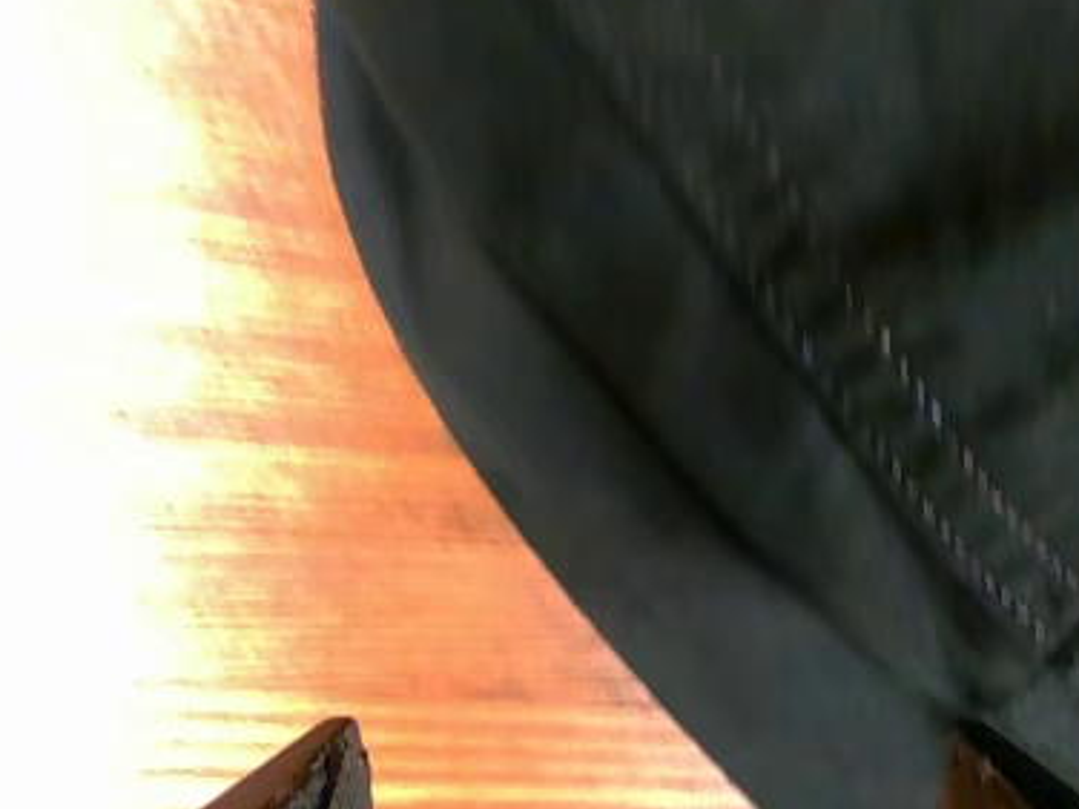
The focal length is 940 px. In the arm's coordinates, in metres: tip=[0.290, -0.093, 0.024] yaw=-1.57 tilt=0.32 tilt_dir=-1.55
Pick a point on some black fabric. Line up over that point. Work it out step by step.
Black fabric: at (968, 259)
Going straight down, the gripper lands at: (570, 567)
Gap right in the picture ≈ 0.057 m
Gap up in the picture ≈ 0.038 m
Picture right, in the arm's axes = (cos(yaw), sin(yaw)) = (cos(-1.57), sin(-1.57)) = (0.001, -1.000)
Picture up, in the arm's axes = (-sin(yaw), cos(yaw)) = (1.000, 0.001)
Move = gap right × picture right + gap up × picture up = 0.057 × (0.001, -1.000) + 0.038 × (1.000, 0.001) = (0.038, -0.057) m
Target = tip + move = (0.290, -0.093) + (0.038, -0.057) = (0.328, -0.150) m
Distance to move = √(0.038² + (-0.057)²) = 0.069 m
Lined up before moving (within 0.02 m)? 0.069 ≥ 0.02, so no
